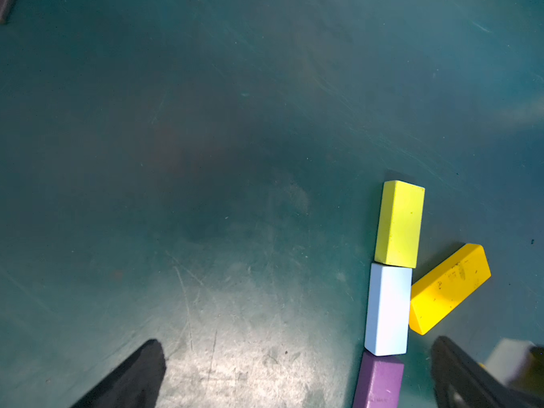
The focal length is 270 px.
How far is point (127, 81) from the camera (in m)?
0.151
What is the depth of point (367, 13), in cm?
21.3
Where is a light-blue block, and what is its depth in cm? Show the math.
Position in the image: (390, 278)
Opposite edges: (367, 308), (409, 312)
Size in pixels = √((409 − 367)² + (312 − 308)²) = 42 px
Actual size ≈ 3.1 cm
Distance from the camera = focal length × actual size ÷ size in pixels = 270 × 3.1 ÷ 42 = 19.9 cm
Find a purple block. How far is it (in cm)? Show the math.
Position in the image: (380, 378)
Opposite edges: (358, 379), (400, 387)
Size in pixels = √((400 − 358)² + (387 − 379)²) = 43 px
Actual size ≈ 3.1 cm
Distance from the camera = focal length × actual size ÷ size in pixels = 270 × 3.1 ÷ 43 = 19.5 cm
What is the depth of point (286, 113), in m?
0.185
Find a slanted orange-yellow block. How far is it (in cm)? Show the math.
Position in the image: (449, 284)
Opposite edges: (432, 270), (460, 303)
Size in pixels = √((460 − 432)² + (303 − 270)²) = 43 px
Actual size ≈ 3.5 cm
Distance from the camera = focal length × actual size ÷ size in pixels = 270 × 3.5 ÷ 43 = 22.0 cm
